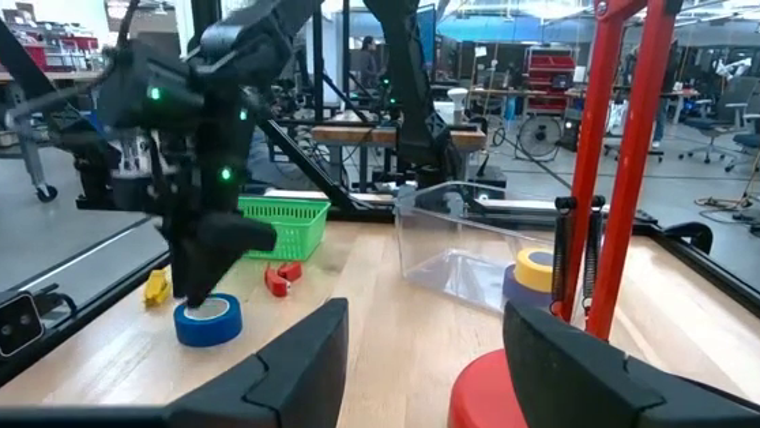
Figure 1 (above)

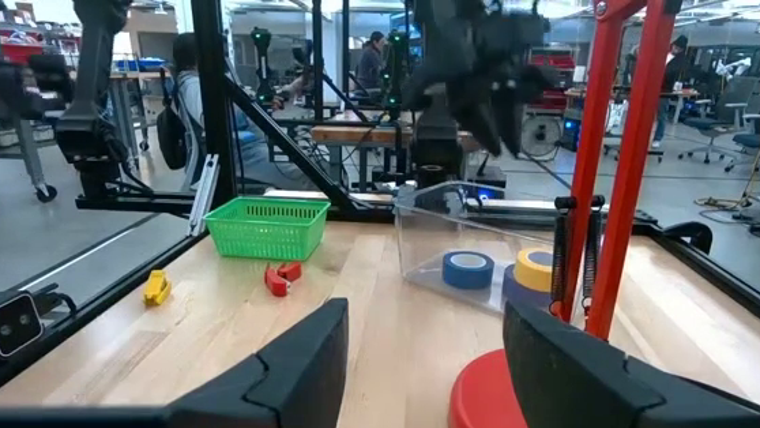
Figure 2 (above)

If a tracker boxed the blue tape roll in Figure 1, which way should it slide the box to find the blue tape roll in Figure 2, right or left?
right
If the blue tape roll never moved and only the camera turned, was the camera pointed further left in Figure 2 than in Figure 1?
yes
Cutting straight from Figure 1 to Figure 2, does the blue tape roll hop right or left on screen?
right
